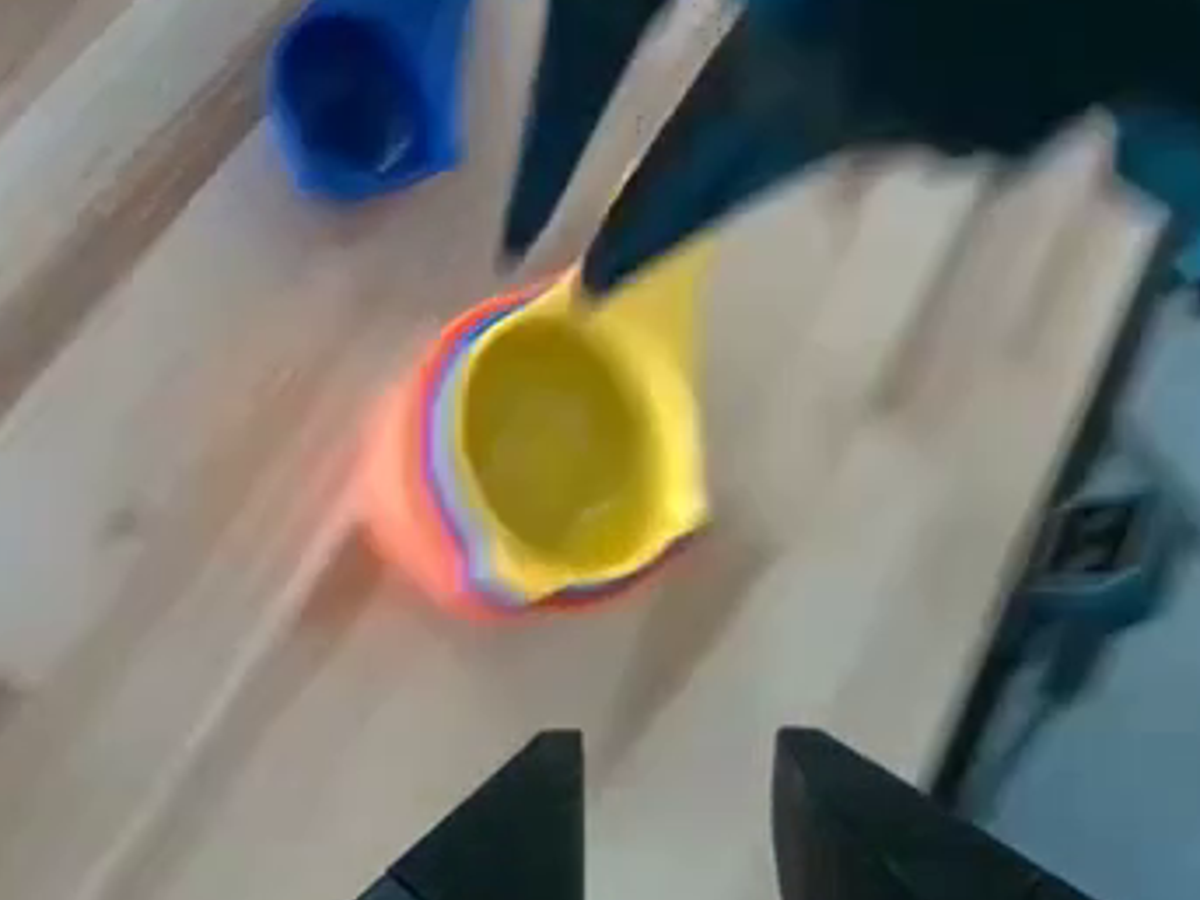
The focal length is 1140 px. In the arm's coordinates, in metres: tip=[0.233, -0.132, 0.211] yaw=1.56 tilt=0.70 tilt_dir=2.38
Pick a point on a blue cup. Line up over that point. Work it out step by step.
Blue cup: pixel (365, 57)
Going straight down, the gripper lands at: (209, 765)
Offset right in the picture ≈ 0.031 m
Offset up in the picture ≈ 0.203 m
Picture right, in the arm's axes = (cos(yaw), sin(yaw)) = (cos(1.56), sin(1.56)) = (0.011, 1.000)
Picture up, in the arm's axes = (-sin(yaw), cos(yaw)) = (-1.000, 0.011)
Move = offset right × picture right + offset up × picture up = 0.031 × (0.011, 1.000) + 0.203 × (-1.000, 0.011) = (-0.203, 0.033) m
New position = tip + move = (0.233, -0.132) + (-0.203, 0.033) = (0.030, -0.099) m
Distance to move = √((-0.203)² + 0.033²) = 0.206 m
Lined up already (within 0.02 m)? 0.206 ≥ 0.02, so no
